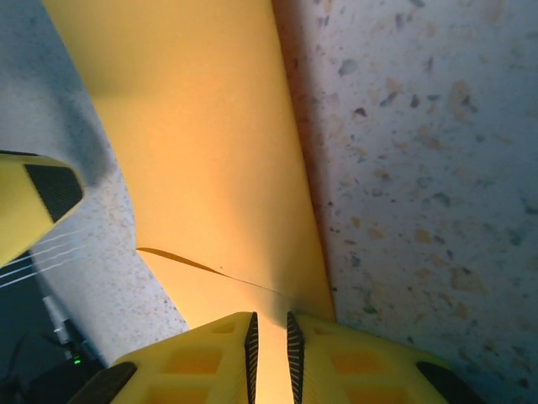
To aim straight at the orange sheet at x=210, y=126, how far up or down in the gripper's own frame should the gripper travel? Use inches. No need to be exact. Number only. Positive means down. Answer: -2
